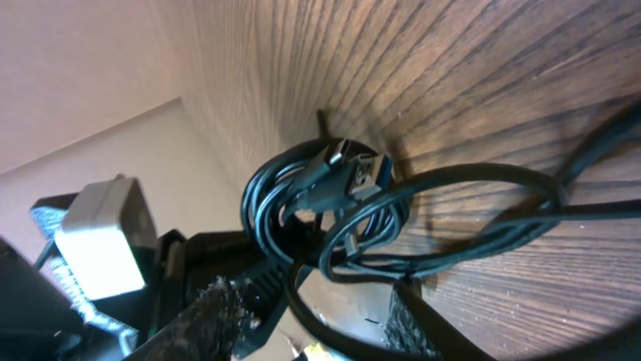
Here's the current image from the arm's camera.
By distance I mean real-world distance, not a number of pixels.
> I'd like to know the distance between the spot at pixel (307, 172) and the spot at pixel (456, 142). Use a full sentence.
distance from the spot at pixel (307, 172) to the spot at pixel (456, 142) is roughly 60 mm
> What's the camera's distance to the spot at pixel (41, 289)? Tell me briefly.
The depth of the spot at pixel (41, 289) is 183 mm.
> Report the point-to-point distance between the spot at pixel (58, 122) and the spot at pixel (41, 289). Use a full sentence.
From the spot at pixel (58, 122) to the spot at pixel (41, 289) it is 585 mm.
